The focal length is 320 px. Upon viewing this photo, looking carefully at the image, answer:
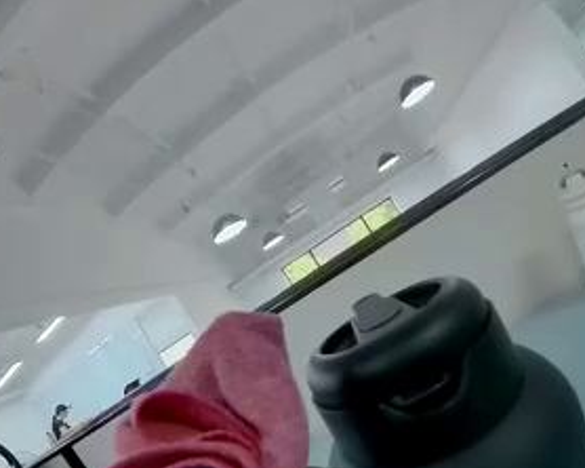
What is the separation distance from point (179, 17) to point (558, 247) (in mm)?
3433

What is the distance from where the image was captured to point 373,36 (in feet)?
13.921

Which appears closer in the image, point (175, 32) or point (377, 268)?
point (377, 268)

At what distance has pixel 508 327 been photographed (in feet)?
1.552

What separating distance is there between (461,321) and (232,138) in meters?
4.746

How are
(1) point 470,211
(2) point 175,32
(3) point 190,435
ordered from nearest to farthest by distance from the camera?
(3) point 190,435 < (1) point 470,211 < (2) point 175,32

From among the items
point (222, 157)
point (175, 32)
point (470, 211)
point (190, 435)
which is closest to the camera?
point (190, 435)

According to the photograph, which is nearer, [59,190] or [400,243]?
[400,243]

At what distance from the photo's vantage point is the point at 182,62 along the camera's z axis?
318.5 centimetres

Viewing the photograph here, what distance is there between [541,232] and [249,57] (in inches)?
155.67

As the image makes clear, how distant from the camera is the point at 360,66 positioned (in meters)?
4.665

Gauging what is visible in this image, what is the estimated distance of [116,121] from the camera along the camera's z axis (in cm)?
319.3

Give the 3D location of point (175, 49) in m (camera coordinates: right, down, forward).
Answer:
(-1.079, -1.815, 2.867)

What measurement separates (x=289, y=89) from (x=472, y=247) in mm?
4357

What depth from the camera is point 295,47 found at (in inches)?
156.02

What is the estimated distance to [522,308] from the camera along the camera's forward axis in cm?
47.3

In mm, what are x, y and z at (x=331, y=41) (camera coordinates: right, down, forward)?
(521, -2551, 4056)

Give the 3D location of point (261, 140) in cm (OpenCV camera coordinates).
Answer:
(-45.8, -145.3, 494.2)

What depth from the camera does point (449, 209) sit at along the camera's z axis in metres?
0.505

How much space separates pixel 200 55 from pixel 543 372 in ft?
12.766

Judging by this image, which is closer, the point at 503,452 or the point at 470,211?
the point at 503,452

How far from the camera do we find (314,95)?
15.557ft

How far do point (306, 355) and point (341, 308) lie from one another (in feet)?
0.330
